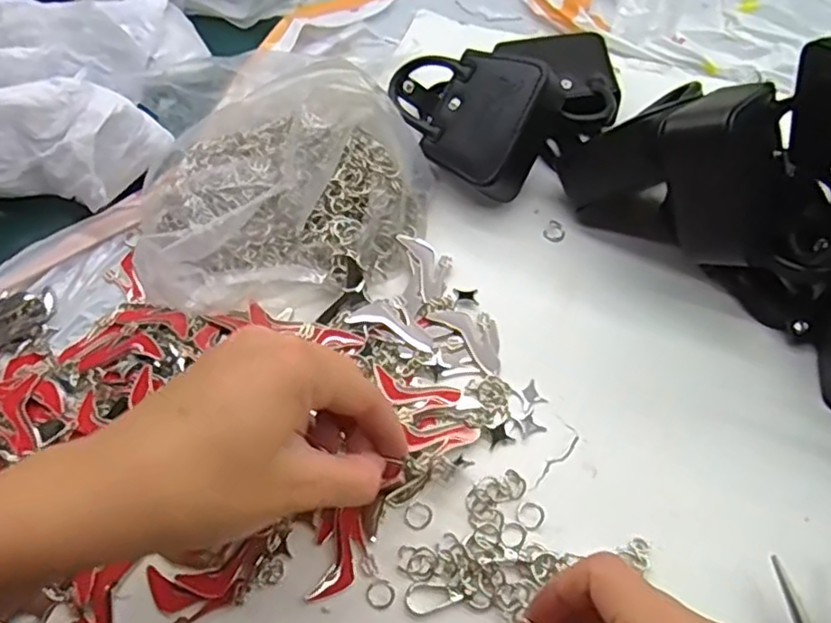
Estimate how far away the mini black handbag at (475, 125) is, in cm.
40.3
